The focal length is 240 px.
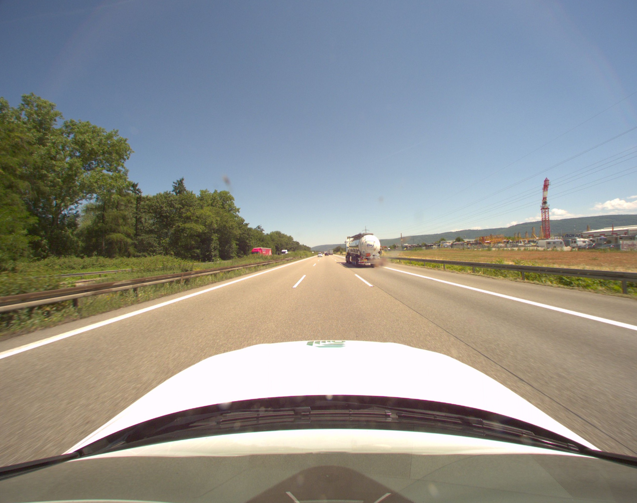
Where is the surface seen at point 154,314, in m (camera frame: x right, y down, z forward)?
(-4.43, 1.66, 6.27)

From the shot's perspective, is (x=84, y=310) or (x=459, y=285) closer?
(x=84, y=310)

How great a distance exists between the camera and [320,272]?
18.1 meters

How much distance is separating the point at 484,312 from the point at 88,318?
983 cm

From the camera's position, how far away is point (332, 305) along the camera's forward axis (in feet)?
22.4

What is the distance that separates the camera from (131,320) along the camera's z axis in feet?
18.4

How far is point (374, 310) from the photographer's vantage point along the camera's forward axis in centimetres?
625

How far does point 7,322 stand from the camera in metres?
4.88

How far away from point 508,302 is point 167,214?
6014 centimetres

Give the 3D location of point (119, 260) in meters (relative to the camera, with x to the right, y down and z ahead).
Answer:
(-32.49, 1.62, 38.06)

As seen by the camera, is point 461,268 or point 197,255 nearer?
point 461,268

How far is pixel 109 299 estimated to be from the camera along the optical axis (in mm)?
6887

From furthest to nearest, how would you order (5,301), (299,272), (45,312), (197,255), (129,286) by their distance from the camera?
1. (197,255)
2. (299,272)
3. (129,286)
4. (45,312)
5. (5,301)

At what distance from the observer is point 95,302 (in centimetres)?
720

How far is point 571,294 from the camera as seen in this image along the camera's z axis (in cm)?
803

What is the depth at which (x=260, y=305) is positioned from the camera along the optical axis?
7010 millimetres

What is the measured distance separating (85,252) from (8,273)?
5811cm

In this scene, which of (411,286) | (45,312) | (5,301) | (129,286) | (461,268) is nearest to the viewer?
(5,301)

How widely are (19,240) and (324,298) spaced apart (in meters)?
32.5

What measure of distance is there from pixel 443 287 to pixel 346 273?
8102 millimetres

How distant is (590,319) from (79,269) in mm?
45205

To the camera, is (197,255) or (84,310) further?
(197,255)

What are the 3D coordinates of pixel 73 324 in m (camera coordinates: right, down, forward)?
(-5.70, 1.68, 5.45)
